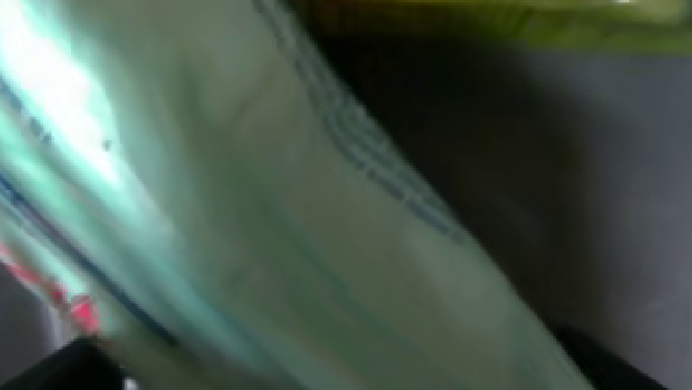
Depth-wise, of pixel column 410, row 138 and pixel column 220, row 152, the nearer is pixel column 220, row 152.
Pixel column 471, row 157 has a depth from the camera of 95 millimetres.
The photo places pixel column 463, row 143 at a depth of 95 millimetres.
The distance from the camera to pixel column 382, row 73 is 94 millimetres.
The photo places pixel column 545, row 167 at a depth of 94 millimetres.
Looking through the camera, pixel column 463, row 140 is about 95 millimetres away.
